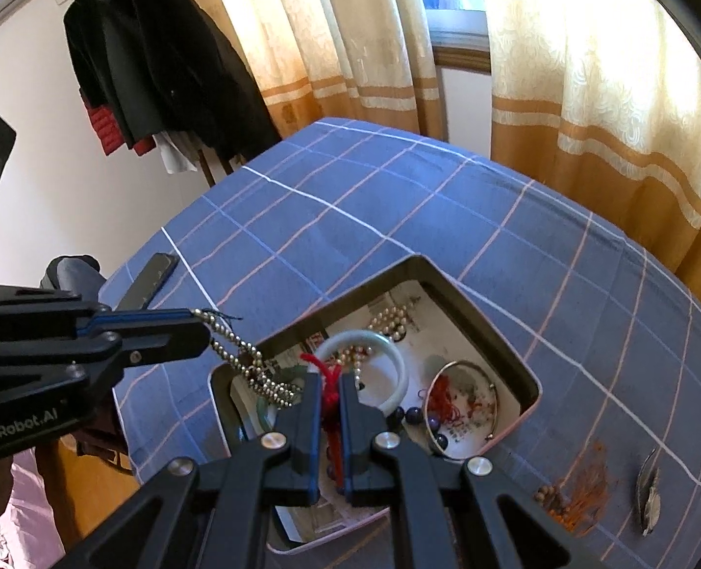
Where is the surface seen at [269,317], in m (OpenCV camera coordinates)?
(-0.078, 0.032, 0.283)

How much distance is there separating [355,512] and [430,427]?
3.20 inches

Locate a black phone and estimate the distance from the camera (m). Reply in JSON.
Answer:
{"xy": [153, 281], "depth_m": 0.358}

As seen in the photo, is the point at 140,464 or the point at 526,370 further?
the point at 140,464

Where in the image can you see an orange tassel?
[580,491]

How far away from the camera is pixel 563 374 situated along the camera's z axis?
19.2cm

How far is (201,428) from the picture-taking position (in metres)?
0.22

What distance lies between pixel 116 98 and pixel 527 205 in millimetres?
1084

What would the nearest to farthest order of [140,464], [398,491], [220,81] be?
[398,491]
[140,464]
[220,81]

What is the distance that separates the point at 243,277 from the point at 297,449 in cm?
27.7

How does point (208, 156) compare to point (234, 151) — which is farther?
point (208, 156)

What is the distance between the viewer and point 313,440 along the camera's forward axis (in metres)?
0.08

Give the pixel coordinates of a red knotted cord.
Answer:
(330,374)

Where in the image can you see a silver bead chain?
(241,359)

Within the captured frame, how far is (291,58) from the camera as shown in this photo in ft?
2.61

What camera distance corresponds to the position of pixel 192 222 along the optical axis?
428 mm

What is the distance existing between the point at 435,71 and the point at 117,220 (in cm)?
142.2

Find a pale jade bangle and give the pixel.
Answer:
(359, 336)

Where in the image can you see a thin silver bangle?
[462, 363]

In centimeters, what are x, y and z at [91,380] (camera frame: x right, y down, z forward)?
(-7.7, 2.8, 6.2)

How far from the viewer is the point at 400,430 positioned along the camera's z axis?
0.653 feet

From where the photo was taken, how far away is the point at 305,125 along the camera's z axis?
3.290ft

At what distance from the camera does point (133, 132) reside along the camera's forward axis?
68.9 centimetres
